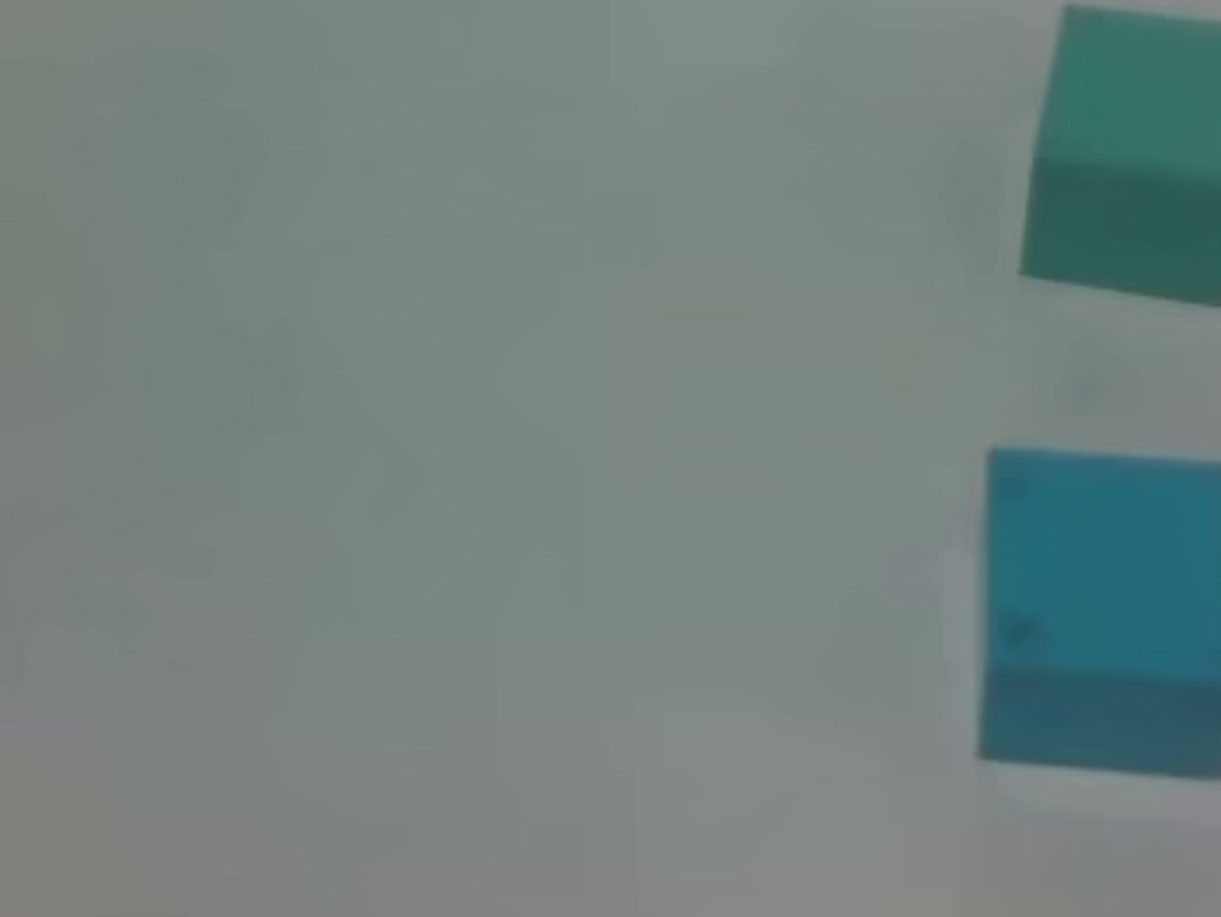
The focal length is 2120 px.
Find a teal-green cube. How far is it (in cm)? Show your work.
Location: (1145, 148)
Edge pixels: (1135, 293), (1168, 20)
Size in pixels = √((1168 − 1135)² + (293 − 20)²) = 275 px
True size ≈ 5.2 cm
Depth = focal length × true size ÷ size in pixels = 2120 × 5.2 ÷ 275 = 40.1 cm
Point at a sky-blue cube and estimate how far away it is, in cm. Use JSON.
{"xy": [1114, 608], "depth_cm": 33.6}
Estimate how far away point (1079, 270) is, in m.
0.409
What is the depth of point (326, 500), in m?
0.406
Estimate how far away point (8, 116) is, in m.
0.482
